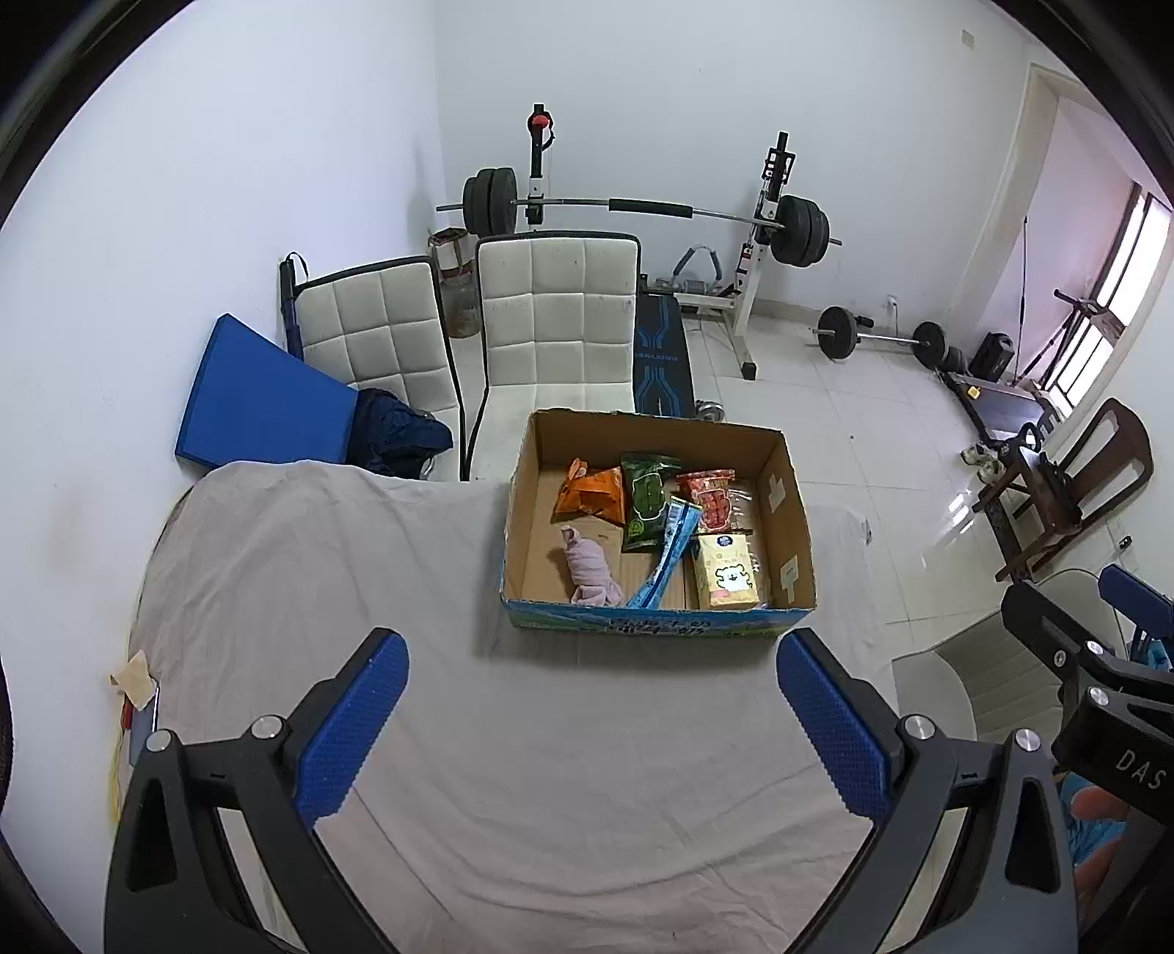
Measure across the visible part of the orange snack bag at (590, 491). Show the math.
True size ≈ 8.6 cm
Edge pixels: (559, 489), (625, 495)
Size in pixels = √((625 − 559)² + (495 − 489)²) = 66 px
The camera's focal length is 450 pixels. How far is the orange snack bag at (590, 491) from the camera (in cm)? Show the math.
Distance = focal length × true size ÷ size in pixels = 450 × 8.6 ÷ 66 = 58.6 cm
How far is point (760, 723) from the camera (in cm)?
45.1
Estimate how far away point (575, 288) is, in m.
1.022
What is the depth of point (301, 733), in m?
0.064
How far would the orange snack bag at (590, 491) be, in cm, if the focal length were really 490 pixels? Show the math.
Distance = focal length × true size ÷ size in pixels = 490 × 8.6 ÷ 66 = 63.8 cm
